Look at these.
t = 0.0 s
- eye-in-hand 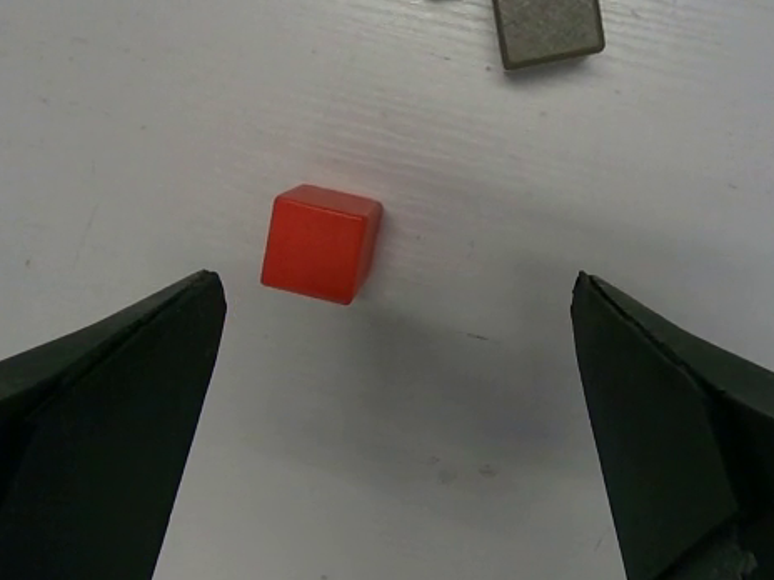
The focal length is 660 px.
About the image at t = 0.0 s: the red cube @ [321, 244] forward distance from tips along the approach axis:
40 mm
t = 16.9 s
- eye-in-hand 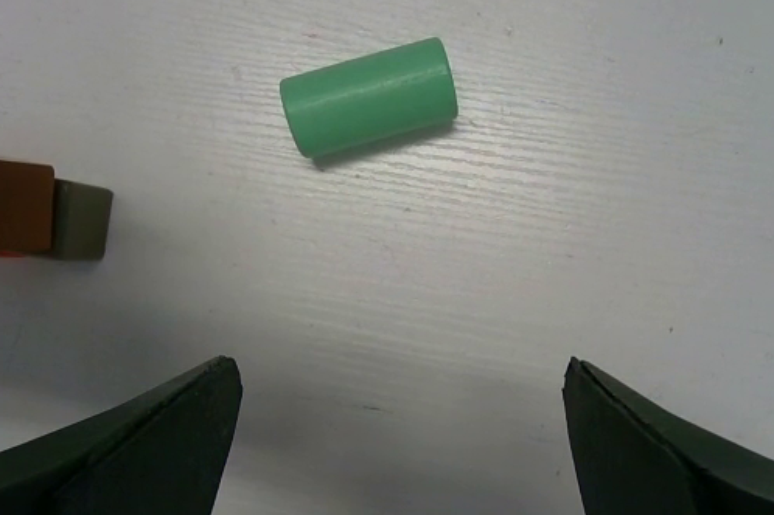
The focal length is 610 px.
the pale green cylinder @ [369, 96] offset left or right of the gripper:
Left by 14 mm
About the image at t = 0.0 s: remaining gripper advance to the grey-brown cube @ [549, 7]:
81 mm
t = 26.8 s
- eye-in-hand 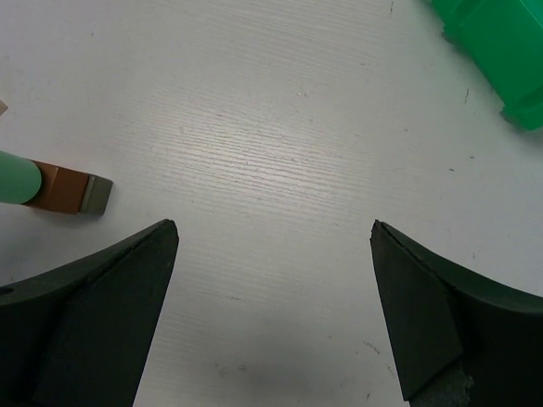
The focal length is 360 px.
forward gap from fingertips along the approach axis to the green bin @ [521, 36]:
175 mm
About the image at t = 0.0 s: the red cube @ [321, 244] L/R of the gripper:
Left
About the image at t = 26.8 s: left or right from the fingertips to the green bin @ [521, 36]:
Right
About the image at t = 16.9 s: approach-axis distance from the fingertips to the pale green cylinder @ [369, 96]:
109 mm
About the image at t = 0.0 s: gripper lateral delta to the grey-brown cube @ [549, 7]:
Right by 41 mm
